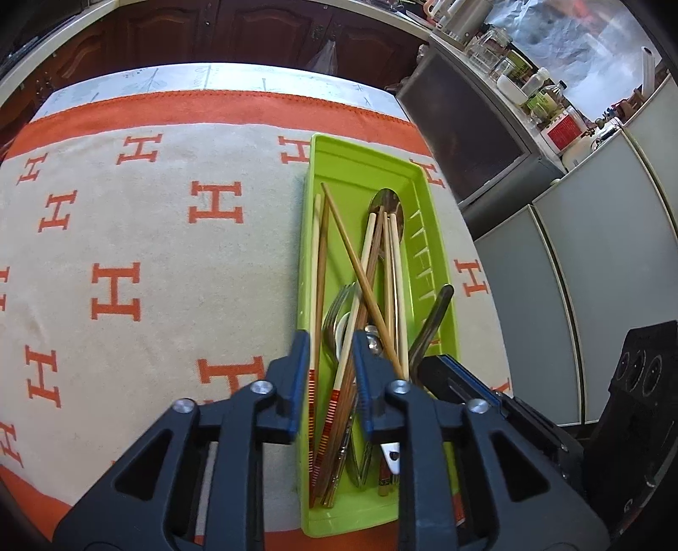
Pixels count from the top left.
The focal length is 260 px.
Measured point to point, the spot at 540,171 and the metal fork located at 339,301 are 619 millimetres apart.
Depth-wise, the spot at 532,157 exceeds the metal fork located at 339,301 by 249 millimetres.
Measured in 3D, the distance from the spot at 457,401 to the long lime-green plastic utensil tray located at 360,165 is 211 millimetres.
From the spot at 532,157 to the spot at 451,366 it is 598 millimetres.
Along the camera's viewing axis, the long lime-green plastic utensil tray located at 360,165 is 236 millimetres out.
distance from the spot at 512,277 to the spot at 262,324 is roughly 619 millimetres
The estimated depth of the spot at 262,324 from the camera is 176 millimetres.
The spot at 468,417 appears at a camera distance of 62 millimetres.
